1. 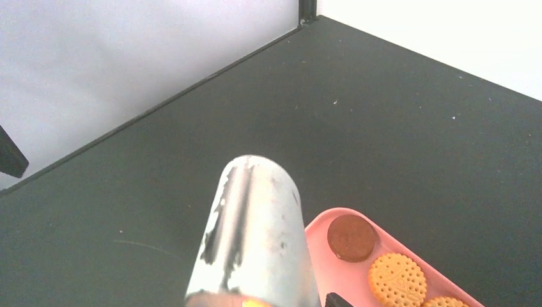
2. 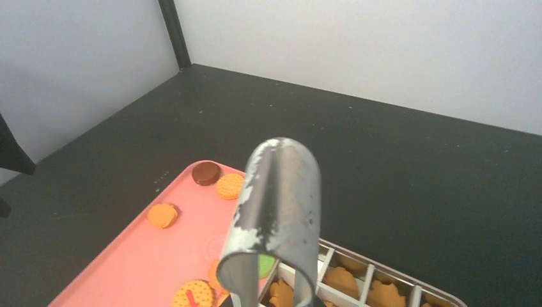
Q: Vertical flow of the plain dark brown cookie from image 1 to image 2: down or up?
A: up
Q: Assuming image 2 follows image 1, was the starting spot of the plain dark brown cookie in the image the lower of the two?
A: yes
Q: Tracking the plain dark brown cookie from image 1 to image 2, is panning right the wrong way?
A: yes
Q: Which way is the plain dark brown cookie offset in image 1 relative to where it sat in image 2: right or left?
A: right
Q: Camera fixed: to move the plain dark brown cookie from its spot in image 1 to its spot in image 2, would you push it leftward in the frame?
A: yes
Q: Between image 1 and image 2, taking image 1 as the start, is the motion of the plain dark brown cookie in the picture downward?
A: no
